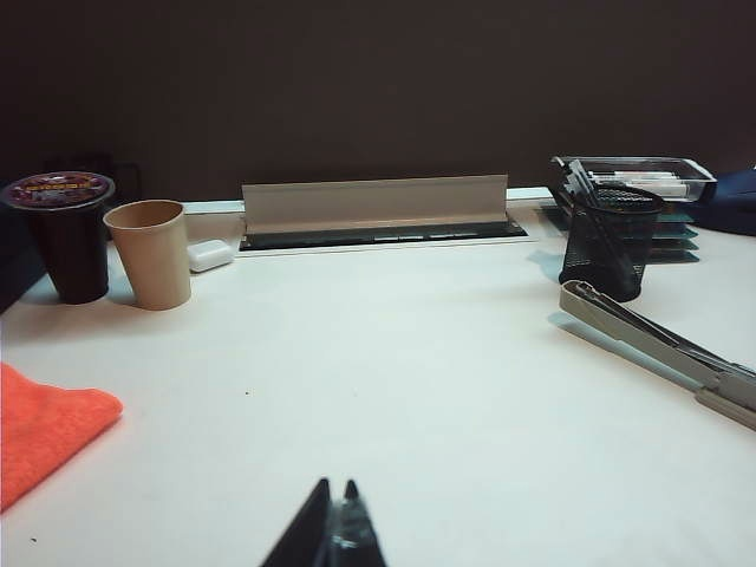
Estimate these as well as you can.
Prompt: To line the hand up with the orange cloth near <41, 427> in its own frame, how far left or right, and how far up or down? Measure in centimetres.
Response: 22.7 cm left / 18.1 cm down

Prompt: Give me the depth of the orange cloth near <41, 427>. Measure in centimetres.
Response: 36.4 cm

